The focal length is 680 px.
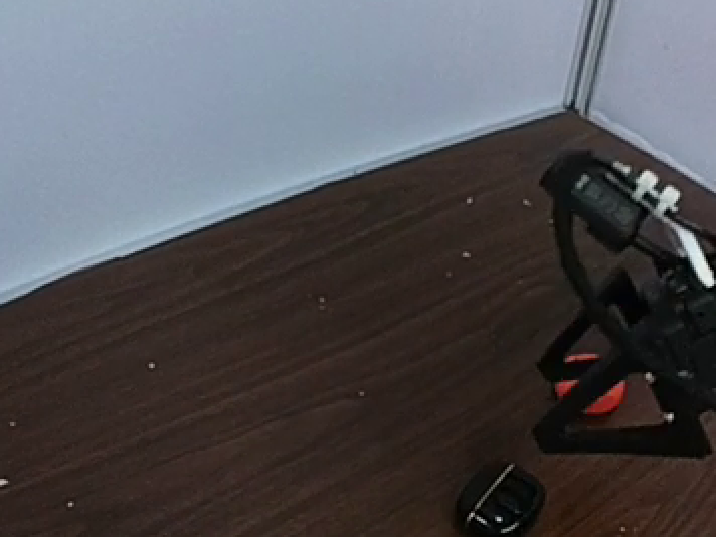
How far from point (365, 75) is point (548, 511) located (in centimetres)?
45.6

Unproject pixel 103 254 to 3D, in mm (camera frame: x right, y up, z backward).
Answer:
(-227, 12, -577)

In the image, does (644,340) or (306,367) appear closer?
(644,340)

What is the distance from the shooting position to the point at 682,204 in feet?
2.193

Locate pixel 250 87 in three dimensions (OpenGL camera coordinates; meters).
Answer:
(-0.100, 0.161, -0.594)

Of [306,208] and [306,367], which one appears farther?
[306,208]

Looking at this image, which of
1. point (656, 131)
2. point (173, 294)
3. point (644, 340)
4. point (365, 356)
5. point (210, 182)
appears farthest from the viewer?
point (656, 131)

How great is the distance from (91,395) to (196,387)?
77 mm

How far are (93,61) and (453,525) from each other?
428mm

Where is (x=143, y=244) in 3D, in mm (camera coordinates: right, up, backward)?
(-193, 21, -590)

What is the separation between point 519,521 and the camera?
36.3cm

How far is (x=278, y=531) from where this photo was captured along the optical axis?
37.7 centimetres

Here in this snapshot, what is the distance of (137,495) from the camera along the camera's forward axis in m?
0.393

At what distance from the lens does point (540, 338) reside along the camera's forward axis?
50.6cm

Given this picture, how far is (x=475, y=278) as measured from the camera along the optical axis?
1.840 feet

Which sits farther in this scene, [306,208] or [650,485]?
[306,208]

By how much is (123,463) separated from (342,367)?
0.552ft

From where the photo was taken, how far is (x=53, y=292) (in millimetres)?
535

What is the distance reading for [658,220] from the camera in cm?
30.4

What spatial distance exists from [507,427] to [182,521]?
221mm

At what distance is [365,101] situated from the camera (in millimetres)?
682

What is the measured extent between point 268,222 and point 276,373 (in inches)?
7.24

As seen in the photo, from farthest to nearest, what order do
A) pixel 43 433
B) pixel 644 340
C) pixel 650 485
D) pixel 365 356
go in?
pixel 365 356 → pixel 43 433 → pixel 650 485 → pixel 644 340
